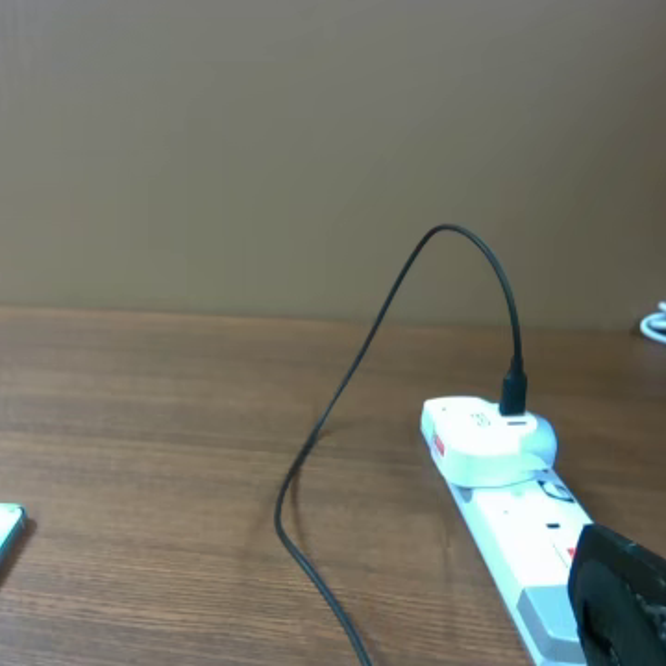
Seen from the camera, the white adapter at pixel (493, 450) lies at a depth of 34.8 cm.
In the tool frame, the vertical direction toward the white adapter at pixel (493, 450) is down.
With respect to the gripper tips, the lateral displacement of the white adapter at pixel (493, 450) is 12.1 cm to the right.
